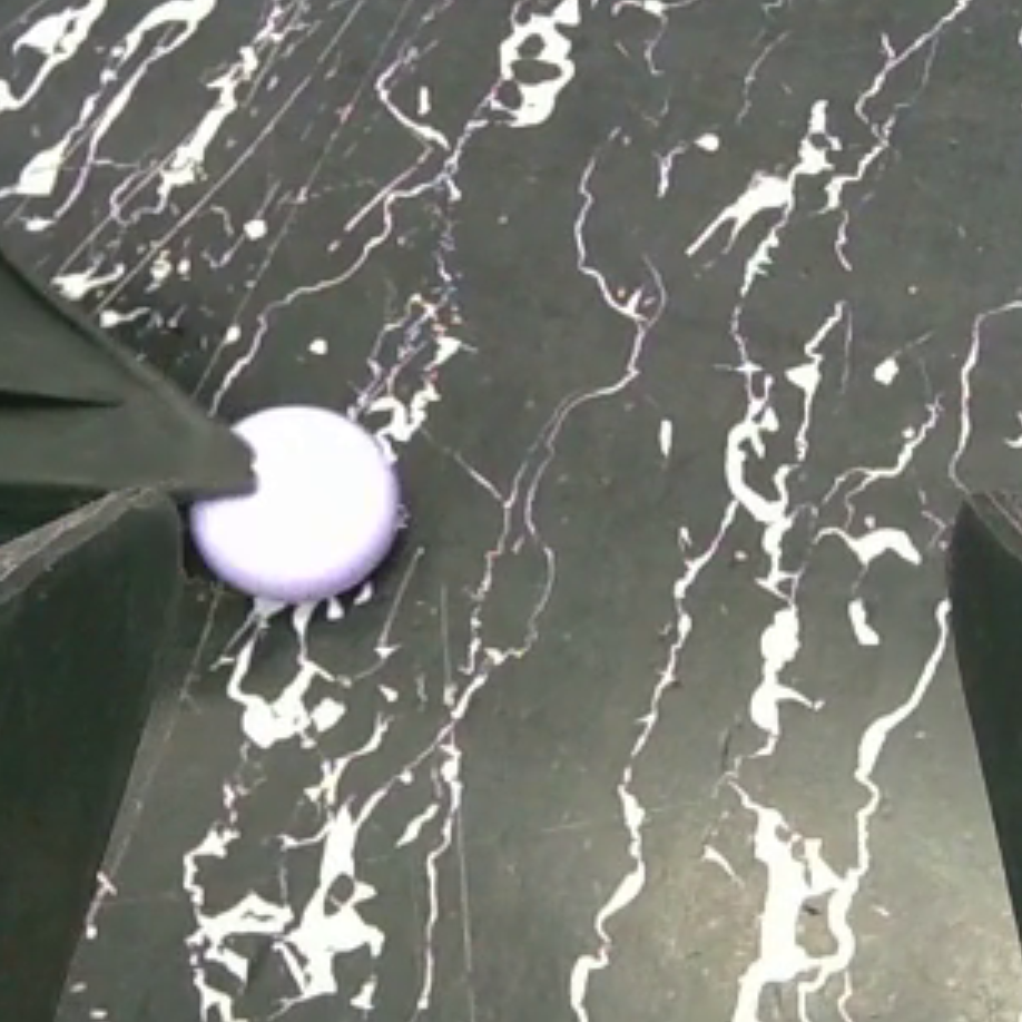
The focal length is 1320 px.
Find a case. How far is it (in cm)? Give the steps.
Position in the image: (298, 502)
Endpoints: (255, 597), (347, 419)
Size in the image = sqrt((347 - 255)**2 + (597 - 419)**2) = 200 px
Real size ~ 4.8 cm
Depth = focal length * real size / size in the image = 1320 * 4.8 / 200 = 31.7 cm
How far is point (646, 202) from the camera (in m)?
0.38
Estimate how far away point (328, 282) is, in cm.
37.6
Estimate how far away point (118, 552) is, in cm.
13.0
